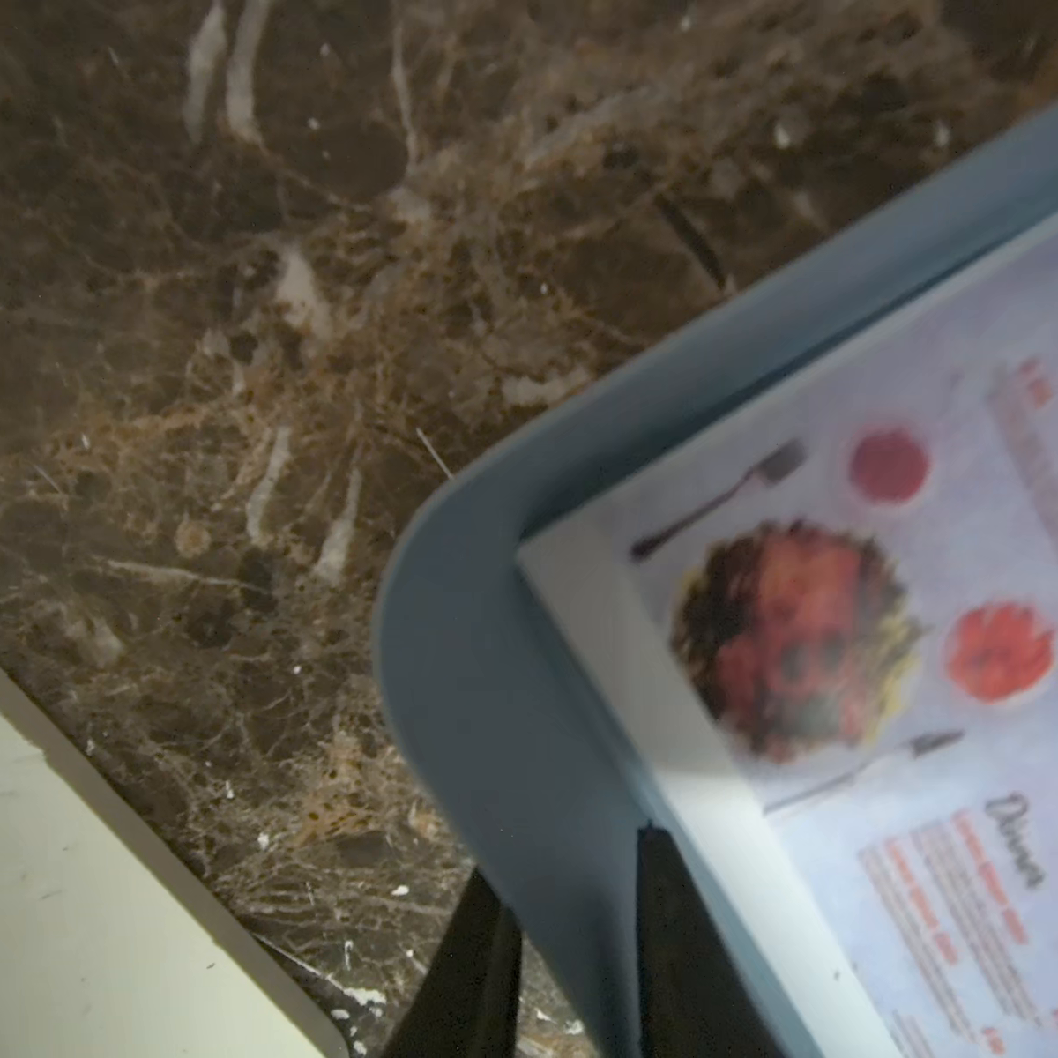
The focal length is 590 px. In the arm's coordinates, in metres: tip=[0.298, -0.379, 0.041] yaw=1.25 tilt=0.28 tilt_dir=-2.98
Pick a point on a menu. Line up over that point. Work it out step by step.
Menu: at (998, 622)
Where the gripper would land: (577, 863)
Offset right in the picture ≈ 0.065 m
Offset up in the picture ≈ 0.035 m
Picture right, in the arm's axes = (cos(yaw), sin(yaw)) = (cos(1.25), sin(1.25)) = (0.315, 0.949)
Picture up, in the arm's axes = (-sin(yaw), cos(yaw)) = (-0.949, 0.315)
Move = offset right · picture right + offset up · picture up = 0.065 · (0.315, 0.949) + 0.035 · (-0.949, 0.315) = (-0.013, 0.073) m
Goal = tip + move = (0.298, -0.379) + (-0.013, 0.073) = (0.285, -0.306) m
Length of the move = √((-0.013)² + 0.073²) = 0.074 m
Lined up before the move (within 0.02 m)? 0.074 ≥ 0.02, so no
